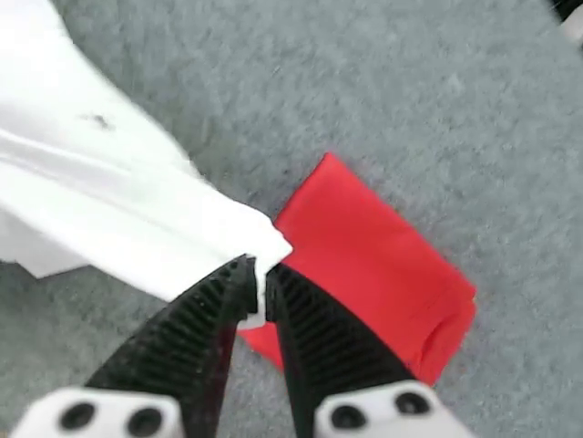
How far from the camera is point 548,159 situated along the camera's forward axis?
0.360 m

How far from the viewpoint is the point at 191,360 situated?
8.9 centimetres

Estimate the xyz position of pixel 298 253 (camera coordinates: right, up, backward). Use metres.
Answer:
(0.008, -0.028, -0.294)

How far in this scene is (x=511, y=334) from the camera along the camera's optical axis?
370 millimetres

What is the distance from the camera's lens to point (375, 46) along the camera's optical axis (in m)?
0.311

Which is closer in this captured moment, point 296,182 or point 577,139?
point 296,182

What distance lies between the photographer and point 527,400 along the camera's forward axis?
383 mm

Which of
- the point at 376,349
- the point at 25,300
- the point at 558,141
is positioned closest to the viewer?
the point at 376,349

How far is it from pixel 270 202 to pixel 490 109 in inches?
7.83

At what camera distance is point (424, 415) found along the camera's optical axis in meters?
0.073

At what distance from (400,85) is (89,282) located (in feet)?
0.869

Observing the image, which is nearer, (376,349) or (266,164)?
(376,349)

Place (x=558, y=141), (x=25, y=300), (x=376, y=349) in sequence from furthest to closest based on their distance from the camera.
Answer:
(x=558, y=141) > (x=25, y=300) > (x=376, y=349)

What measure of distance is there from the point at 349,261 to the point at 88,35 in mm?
230

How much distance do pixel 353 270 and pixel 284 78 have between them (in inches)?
5.84

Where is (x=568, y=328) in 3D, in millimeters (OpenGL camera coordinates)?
(265, -107, -389)

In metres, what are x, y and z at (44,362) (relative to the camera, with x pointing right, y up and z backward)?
(-0.159, -0.098, -0.273)

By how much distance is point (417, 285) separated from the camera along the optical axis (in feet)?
1.038

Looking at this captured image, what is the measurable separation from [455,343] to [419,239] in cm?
8.8

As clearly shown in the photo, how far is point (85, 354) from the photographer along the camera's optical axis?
0.278 meters

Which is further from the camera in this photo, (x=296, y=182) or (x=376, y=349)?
(x=296, y=182)

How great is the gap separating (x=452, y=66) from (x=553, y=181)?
5.52 inches

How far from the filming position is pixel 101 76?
0.266 m
